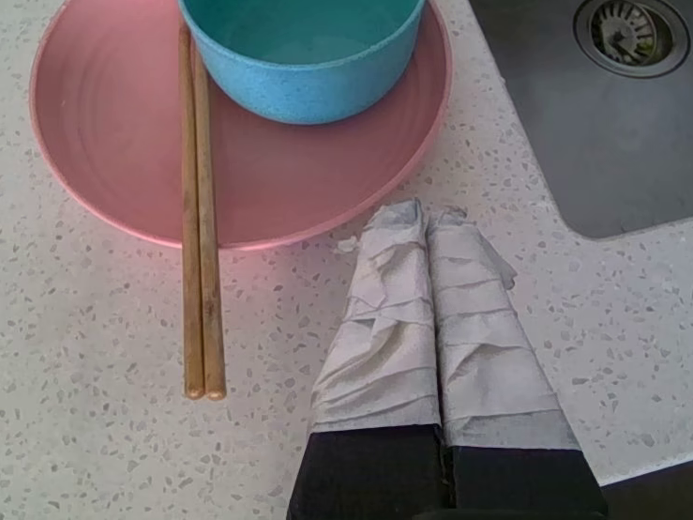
Which is at less depth: the point at x=12, y=22 or the point at x=196, y=450? Format: JSON
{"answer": "point at x=196, y=450"}
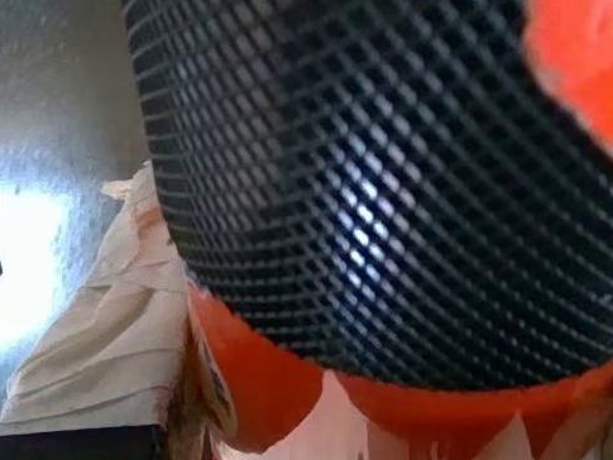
Which is at less depth: the point at x=76, y=167 or the point at x=125, y=341? Format: JSON
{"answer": "point at x=125, y=341"}
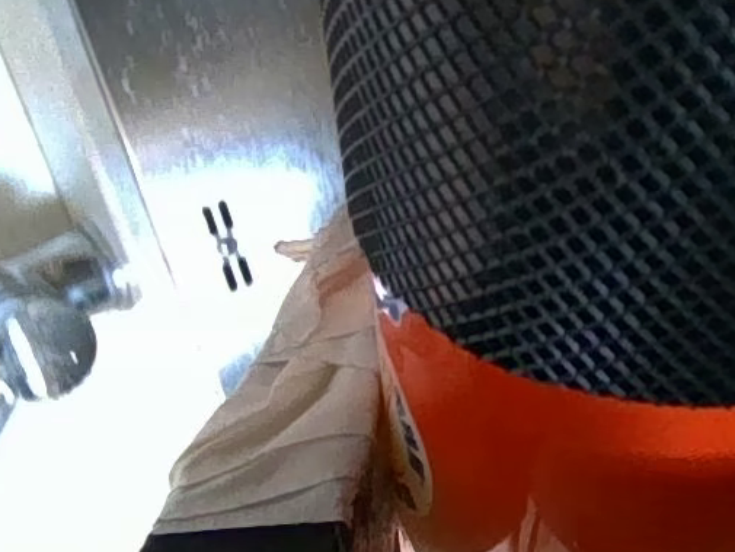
Which is at less depth: the point at x=539, y=315 or the point at x=310, y=104? Format: JSON
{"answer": "point at x=539, y=315"}
